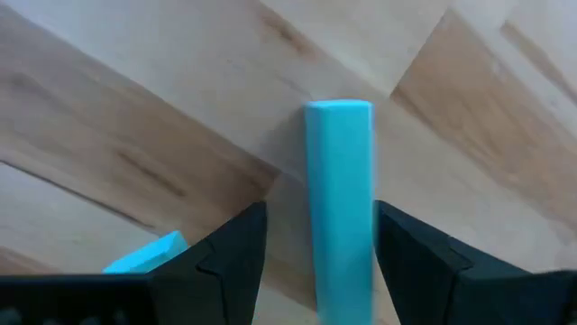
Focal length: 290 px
What's the camera depth reading for the teal bar seen at (340,208)? [metres] Answer: about 0.092 metres
How far does the spot at (105,196) lie from the point of view of this shot? [metres] Answer: about 0.100 metres
What is the true 3D distance from the spot at (42,62) to the teal bar seen at (340,208)? [metres] Answer: about 0.101 metres
How far is the spot at (486,122) away from the spot at (55,259)? [metres] Answer: about 0.171 metres
Range to the spot at (42,62)? [metres] Answer: about 0.087 metres
